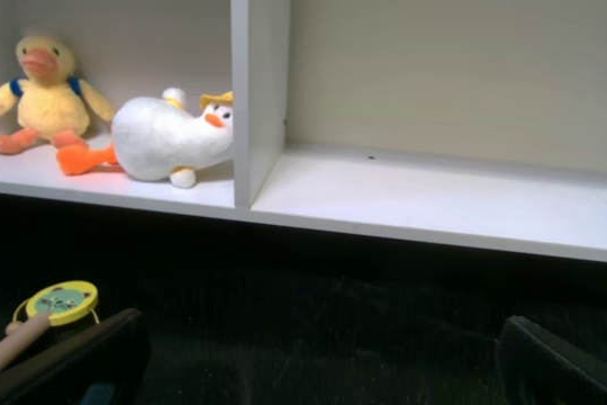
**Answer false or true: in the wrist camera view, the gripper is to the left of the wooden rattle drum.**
false

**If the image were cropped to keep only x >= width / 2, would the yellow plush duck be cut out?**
yes

